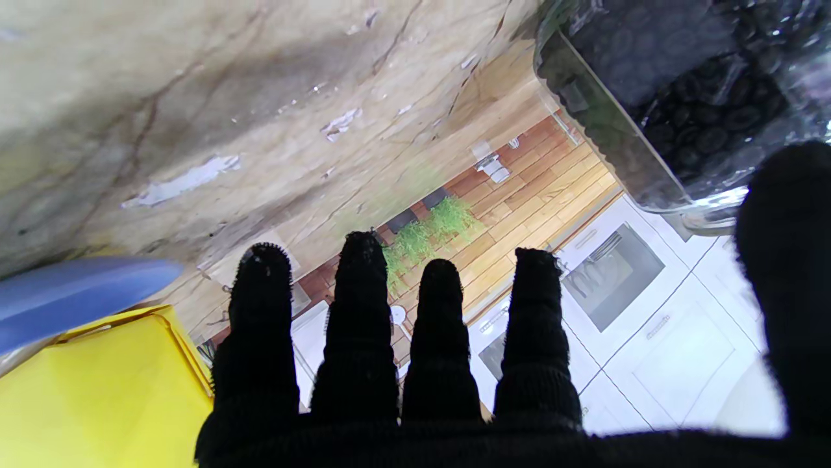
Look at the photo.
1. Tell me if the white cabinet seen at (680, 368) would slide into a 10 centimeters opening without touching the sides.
No.
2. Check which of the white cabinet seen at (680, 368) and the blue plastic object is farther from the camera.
The white cabinet.
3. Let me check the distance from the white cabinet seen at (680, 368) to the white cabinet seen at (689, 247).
25.2 centimeters.
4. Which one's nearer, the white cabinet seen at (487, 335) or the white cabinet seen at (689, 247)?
The white cabinet seen at (487, 335).
